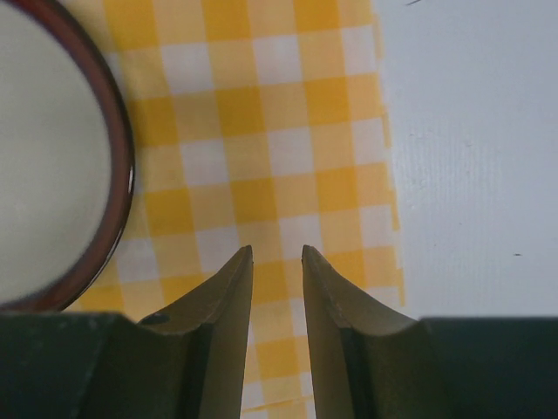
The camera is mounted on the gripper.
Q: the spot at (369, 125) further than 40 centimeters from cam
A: no
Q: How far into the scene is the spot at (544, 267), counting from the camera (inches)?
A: 9.0 inches
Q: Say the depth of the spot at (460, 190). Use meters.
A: 0.215 meters
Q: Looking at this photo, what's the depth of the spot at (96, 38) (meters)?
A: 0.179 meters
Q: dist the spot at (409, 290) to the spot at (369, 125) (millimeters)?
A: 110 millimeters
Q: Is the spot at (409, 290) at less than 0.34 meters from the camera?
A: yes
